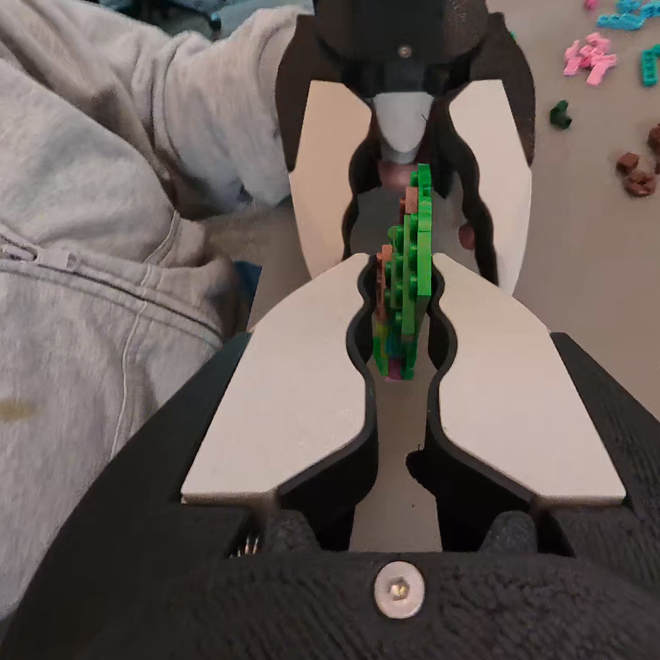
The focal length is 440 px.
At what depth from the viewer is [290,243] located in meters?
0.327

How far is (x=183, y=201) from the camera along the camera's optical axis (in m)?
0.384

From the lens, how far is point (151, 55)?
33.6 cm

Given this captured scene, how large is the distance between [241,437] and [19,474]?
186 mm

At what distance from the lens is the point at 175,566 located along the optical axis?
0.063m

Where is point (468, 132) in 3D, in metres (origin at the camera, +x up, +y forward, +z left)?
(0.078, 0.158, -0.055)

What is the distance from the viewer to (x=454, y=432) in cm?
7.3

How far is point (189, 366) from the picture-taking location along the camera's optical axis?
0.295 metres

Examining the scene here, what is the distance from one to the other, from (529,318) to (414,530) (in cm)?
15.4

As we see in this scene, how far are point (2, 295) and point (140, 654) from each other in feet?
0.727

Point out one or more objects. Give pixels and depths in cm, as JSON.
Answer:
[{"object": "green brick plate", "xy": [410, 273], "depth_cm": 10.7}]

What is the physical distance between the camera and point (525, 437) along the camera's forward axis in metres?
0.070

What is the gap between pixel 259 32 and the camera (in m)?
0.268

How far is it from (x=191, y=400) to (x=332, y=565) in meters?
0.042

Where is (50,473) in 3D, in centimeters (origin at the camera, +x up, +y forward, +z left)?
(-6.2, 22.9, 12.0)
